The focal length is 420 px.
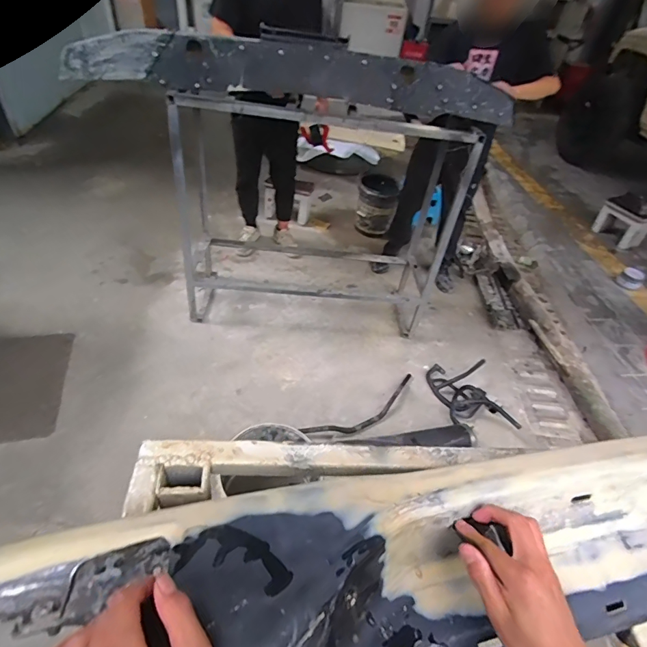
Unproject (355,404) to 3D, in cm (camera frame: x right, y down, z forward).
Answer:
(14.0, 35.7, 183.2)

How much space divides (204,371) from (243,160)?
1.159 meters

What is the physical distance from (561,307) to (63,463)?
256.8 centimetres

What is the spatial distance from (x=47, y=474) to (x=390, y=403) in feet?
4.309

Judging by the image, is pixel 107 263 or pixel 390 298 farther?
pixel 107 263

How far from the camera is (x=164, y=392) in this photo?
5.819 feet

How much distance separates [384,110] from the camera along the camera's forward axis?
5.145 ft

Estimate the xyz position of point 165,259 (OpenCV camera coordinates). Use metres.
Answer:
(-0.888, -0.360, 2.341)

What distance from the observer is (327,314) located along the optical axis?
226.5 centimetres

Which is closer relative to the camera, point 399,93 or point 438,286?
point 399,93

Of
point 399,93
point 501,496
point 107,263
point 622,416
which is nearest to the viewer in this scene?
point 501,496

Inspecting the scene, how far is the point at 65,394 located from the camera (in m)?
1.646

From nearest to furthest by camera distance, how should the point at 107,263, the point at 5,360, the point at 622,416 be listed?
the point at 5,360
the point at 622,416
the point at 107,263

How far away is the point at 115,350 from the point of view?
6.061 ft

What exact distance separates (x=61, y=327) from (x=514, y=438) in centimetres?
209.9

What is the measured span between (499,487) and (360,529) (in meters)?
0.180

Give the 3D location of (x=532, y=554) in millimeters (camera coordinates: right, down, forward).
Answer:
(195, 216, 388)

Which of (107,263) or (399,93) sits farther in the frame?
(107,263)

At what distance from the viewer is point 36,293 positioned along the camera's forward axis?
203.7 centimetres

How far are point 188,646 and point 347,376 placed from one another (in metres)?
1.701

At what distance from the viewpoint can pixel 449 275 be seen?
8.354ft

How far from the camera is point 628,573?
1.574 feet

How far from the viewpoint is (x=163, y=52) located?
4.676ft
